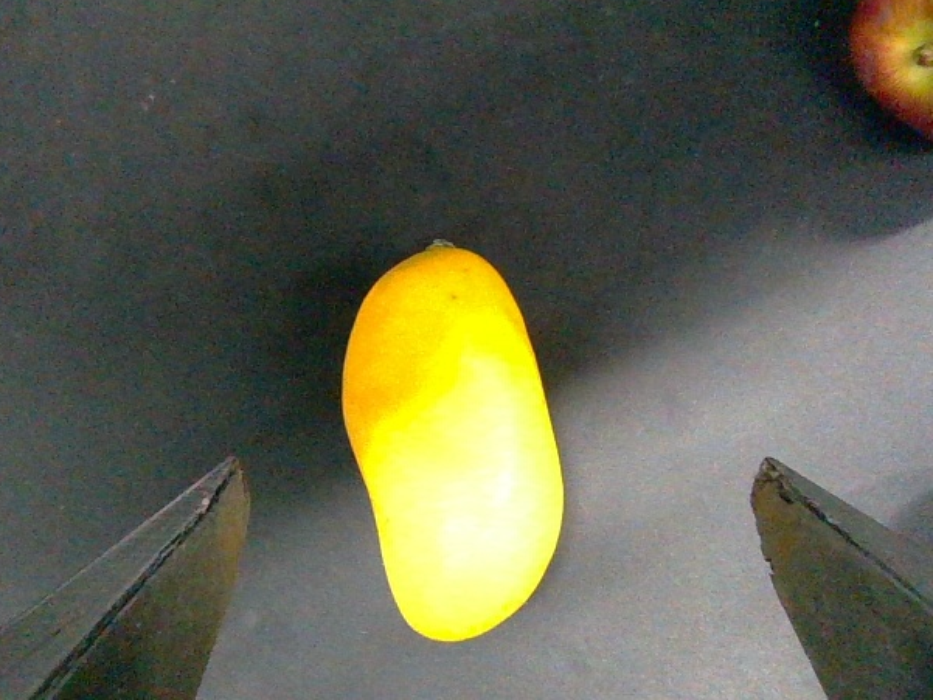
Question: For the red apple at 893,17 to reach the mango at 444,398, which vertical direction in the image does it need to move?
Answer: Down

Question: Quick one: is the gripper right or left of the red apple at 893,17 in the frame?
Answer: Left

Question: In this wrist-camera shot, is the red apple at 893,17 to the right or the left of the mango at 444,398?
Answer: Right

